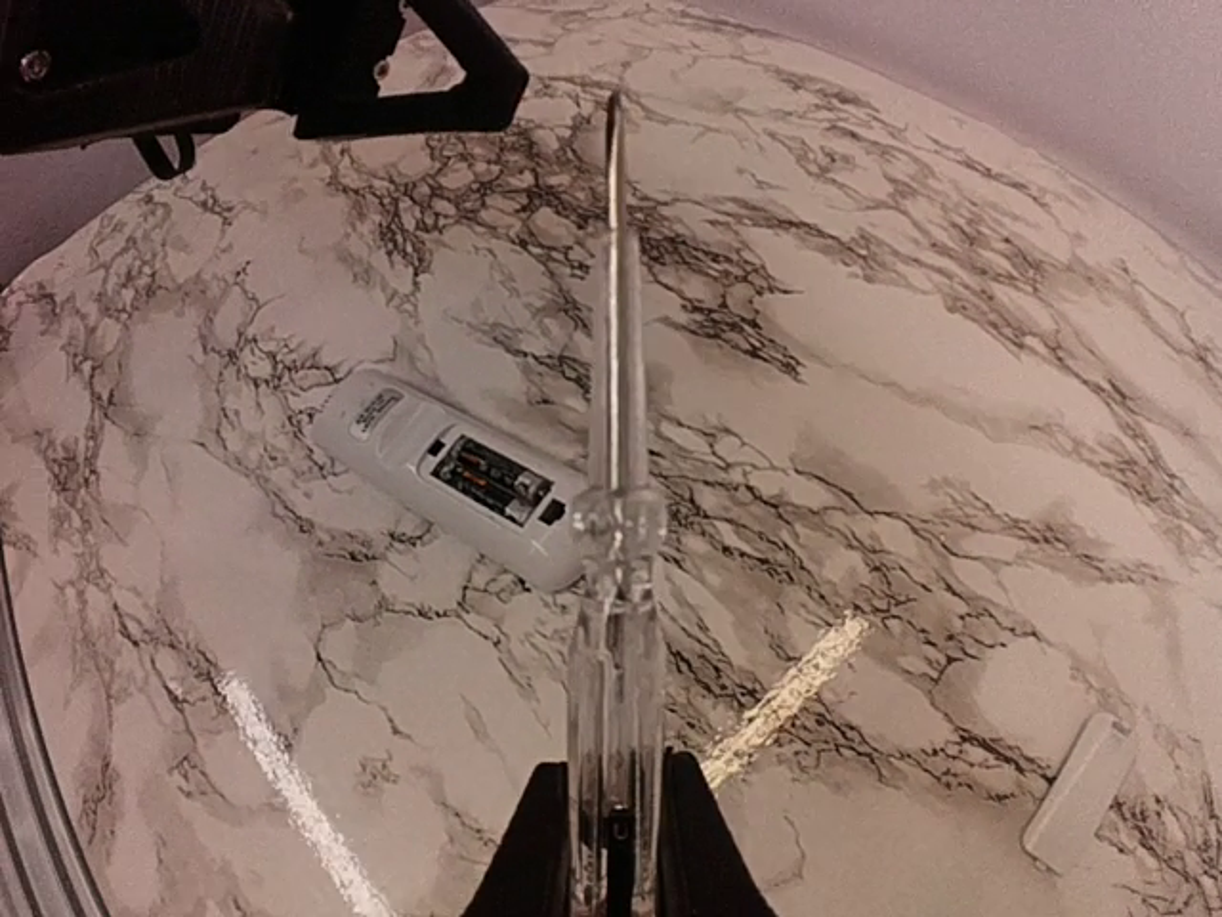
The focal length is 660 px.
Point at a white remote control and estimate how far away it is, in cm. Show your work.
Pixel: (447, 467)
Edges: (433, 520), (489, 429)
Apparent span = √((489 - 433)² + (520 - 429)²) = 107 px
Physical span ≈ 4.2 cm
Distance = focal length × physical span / apparent span = 660 × 4.2 / 107 = 25.9 cm
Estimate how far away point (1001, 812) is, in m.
0.177
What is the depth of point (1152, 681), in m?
0.190
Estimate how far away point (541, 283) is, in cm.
32.9
